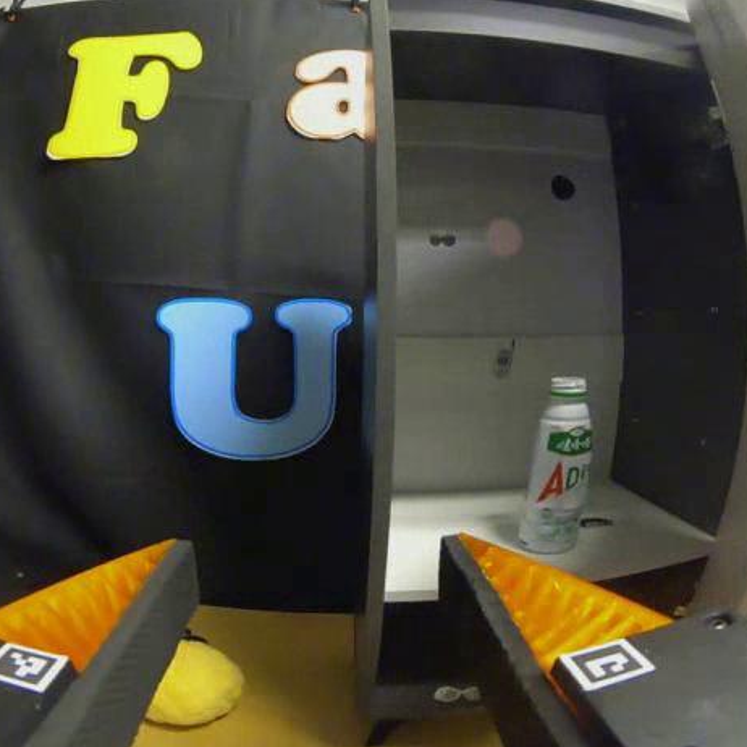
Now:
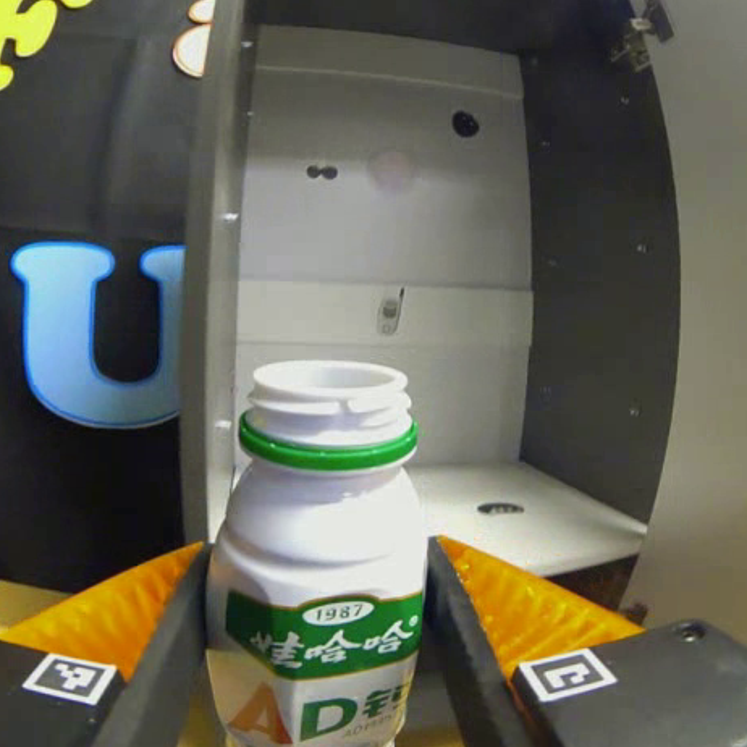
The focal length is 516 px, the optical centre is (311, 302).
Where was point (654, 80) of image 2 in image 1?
[730, 156]
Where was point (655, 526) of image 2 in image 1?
[722, 536]
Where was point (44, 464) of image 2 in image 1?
[192, 494]
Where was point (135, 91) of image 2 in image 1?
[255, 152]
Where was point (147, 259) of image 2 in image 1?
[282, 311]
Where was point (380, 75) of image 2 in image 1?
[486, 144]
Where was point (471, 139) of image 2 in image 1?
[568, 202]
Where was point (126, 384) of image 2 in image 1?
[265, 421]
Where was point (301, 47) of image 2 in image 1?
[417, 121]
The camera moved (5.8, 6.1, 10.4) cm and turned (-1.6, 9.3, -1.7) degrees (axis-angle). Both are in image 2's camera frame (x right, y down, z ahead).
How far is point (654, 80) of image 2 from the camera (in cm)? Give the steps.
Match in image 1: (730, 156)
Lens distortion: too large to triangulate
Depth ≈ 35.2 cm
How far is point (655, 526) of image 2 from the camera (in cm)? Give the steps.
Match in image 1: (722, 536)
Lens distortion: too large to triangulate
Depth ≈ 32.5 cm
